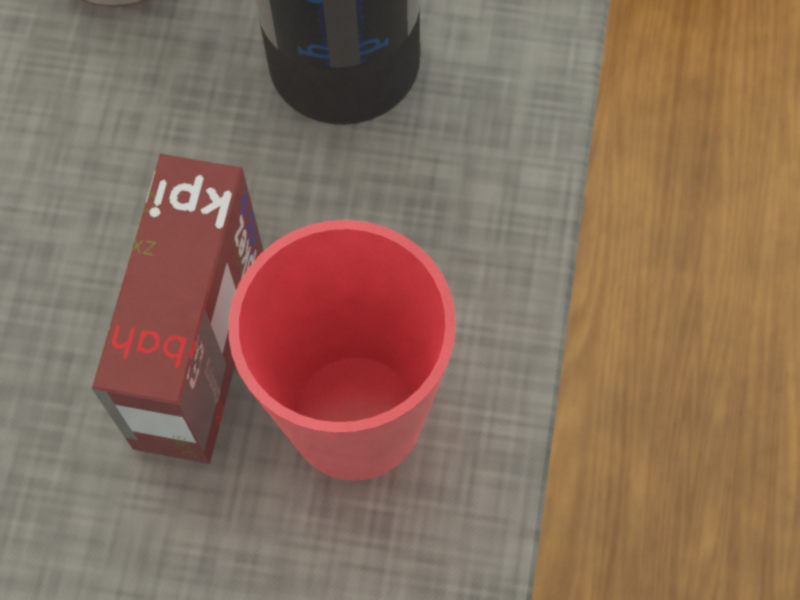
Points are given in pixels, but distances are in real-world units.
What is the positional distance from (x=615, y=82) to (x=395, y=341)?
1124 millimetres

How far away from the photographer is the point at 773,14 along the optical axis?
5.210 ft

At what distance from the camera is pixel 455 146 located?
0.547m

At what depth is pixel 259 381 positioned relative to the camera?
0.434 m

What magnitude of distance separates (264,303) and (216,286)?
2.5 cm

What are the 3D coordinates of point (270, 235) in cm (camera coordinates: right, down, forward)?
(-4.8, -2.4, 53.4)

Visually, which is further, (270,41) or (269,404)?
(270,41)

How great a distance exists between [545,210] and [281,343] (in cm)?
12.4

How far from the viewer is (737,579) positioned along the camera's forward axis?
4.441 feet

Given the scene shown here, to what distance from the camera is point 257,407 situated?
0.509 m

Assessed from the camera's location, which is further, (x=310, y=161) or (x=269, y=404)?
(x=310, y=161)

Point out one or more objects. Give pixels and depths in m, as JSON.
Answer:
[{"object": "cup", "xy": [344, 342], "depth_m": 0.500}]

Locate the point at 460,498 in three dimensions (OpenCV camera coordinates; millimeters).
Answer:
(21, 69, 495)

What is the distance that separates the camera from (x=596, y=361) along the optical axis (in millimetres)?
1438

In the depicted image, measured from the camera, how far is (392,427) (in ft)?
1.385

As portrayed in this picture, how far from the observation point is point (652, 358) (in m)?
1.438

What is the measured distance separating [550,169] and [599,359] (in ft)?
2.998

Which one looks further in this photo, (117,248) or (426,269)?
(117,248)
